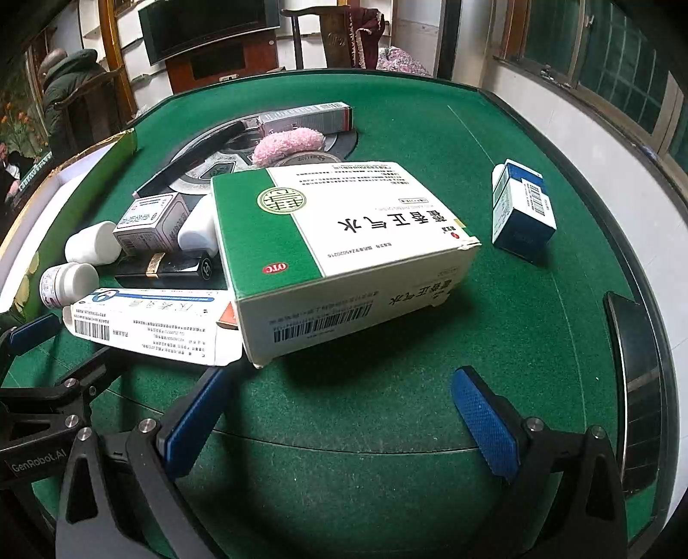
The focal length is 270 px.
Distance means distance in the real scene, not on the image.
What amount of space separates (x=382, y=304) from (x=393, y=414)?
4.7 cm

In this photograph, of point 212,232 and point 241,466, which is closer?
point 241,466

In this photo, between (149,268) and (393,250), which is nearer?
(393,250)

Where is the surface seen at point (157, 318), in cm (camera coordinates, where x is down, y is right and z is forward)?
(1.3, -8.4, 10.2)

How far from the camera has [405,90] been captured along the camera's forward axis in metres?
0.36

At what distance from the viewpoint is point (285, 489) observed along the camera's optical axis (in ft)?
0.27

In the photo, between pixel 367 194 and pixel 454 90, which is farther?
pixel 454 90

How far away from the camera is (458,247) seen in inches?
3.51

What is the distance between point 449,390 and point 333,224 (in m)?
0.09

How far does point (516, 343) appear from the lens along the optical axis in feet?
0.38

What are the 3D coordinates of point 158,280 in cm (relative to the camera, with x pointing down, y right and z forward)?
(-0.6, -9.8, 11.9)

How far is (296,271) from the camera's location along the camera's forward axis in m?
0.07

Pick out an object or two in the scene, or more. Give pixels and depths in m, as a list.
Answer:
- green-and-white cardboard medicine box (344, 240): 0.083 m

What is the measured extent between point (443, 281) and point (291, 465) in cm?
9.6

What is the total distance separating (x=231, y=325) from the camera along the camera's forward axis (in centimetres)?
10.2

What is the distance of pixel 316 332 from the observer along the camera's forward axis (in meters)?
0.09

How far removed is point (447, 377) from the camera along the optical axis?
0.354 ft

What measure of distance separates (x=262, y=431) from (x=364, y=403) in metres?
0.04
